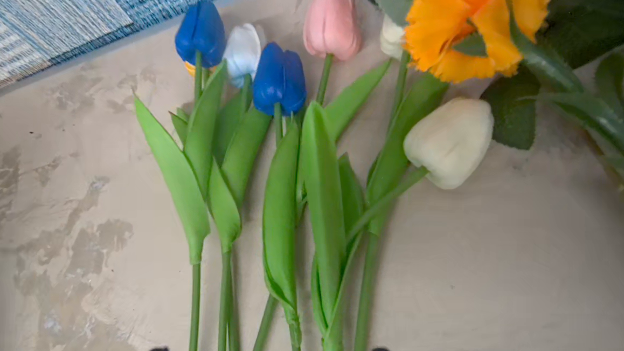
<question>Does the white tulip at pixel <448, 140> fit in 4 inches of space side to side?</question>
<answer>yes</answer>
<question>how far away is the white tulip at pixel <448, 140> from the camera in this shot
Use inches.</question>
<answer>around 6.8 inches</answer>
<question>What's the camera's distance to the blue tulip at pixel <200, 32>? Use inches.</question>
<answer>around 9.4 inches</answer>
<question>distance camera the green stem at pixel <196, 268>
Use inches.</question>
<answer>around 8.6 inches</answer>
